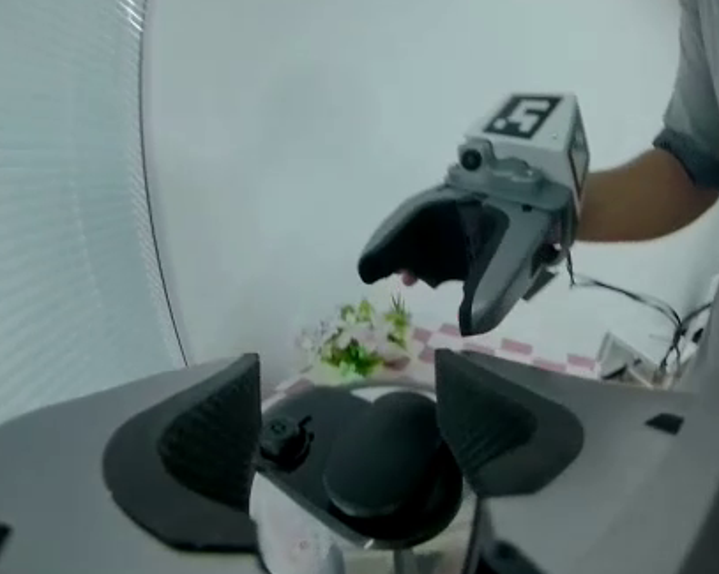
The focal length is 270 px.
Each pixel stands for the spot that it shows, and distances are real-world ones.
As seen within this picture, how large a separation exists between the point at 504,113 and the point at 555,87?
819 millimetres

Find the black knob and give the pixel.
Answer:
(387, 458)

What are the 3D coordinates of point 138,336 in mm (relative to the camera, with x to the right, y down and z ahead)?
(-430, 120, 443)

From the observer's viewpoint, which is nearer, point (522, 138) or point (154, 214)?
point (522, 138)

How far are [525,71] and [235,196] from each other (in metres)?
0.974

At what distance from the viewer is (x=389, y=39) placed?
0.546m

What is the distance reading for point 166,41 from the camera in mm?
349

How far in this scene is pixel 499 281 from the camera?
12.9 centimetres

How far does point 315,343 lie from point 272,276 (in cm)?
38.3

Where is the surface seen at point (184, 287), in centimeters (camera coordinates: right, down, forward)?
(-42.0, 1.6, 57.8)

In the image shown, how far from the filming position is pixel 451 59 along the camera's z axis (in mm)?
567

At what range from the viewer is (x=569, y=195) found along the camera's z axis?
0.137 metres

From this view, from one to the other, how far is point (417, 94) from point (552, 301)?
697 millimetres

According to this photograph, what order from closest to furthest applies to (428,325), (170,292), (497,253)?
(497,253)
(170,292)
(428,325)

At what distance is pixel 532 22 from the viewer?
0.492 meters

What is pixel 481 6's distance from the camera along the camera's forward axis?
0.487 m

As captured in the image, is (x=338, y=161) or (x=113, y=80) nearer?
(x=113, y=80)

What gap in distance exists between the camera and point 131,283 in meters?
0.417
